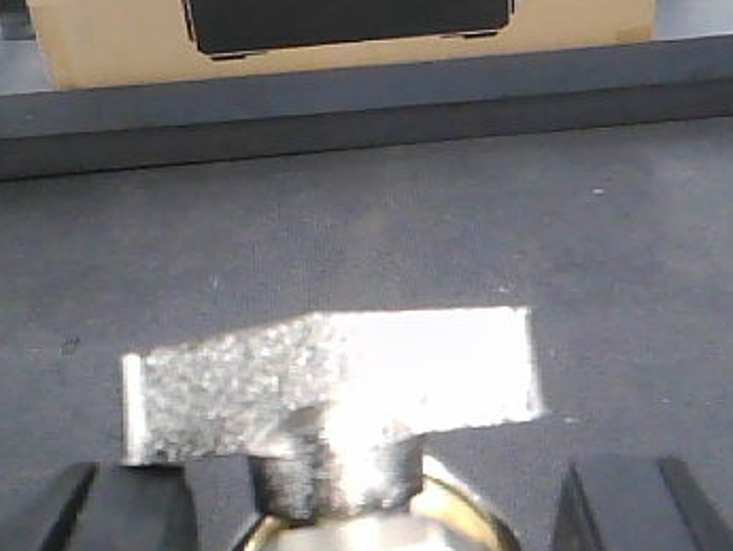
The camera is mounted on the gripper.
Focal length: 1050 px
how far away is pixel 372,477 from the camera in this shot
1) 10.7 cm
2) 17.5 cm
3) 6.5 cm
1

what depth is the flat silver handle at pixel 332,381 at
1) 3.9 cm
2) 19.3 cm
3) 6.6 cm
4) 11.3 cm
4

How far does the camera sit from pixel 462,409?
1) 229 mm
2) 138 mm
2

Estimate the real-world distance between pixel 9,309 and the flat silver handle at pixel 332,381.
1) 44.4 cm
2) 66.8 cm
2

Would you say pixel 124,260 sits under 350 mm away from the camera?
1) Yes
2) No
2

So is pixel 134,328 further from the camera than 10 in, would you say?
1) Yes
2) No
1

